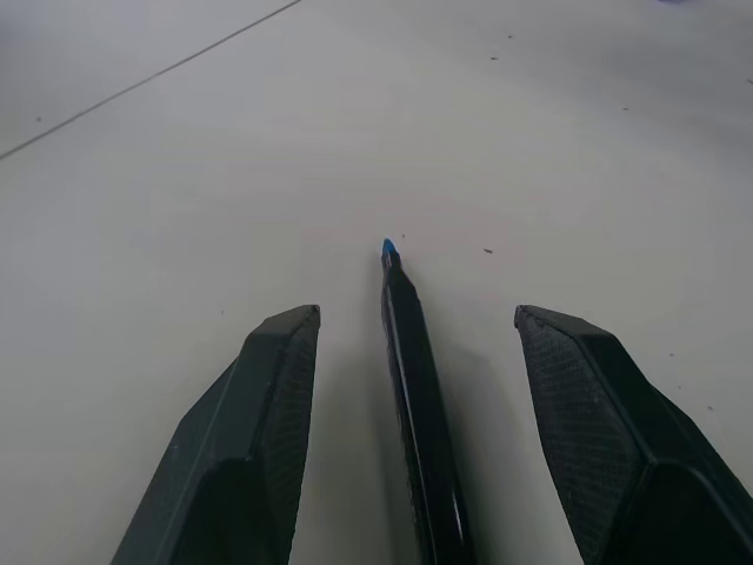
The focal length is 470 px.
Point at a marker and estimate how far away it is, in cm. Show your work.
Pixel: (414, 400)
Edges: (395, 409), (442, 399)
Size in the image = sqrt((442 - 395)^2 + (409 - 399)^2) = 48 px
Physical size ≈ 1.1 cm
Distance from the camera = focal length * physical size / size in the image = 470 * 1.1 / 48 = 10.8 cm
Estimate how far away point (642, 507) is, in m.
0.059
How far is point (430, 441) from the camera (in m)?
0.098
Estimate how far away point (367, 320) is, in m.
0.121
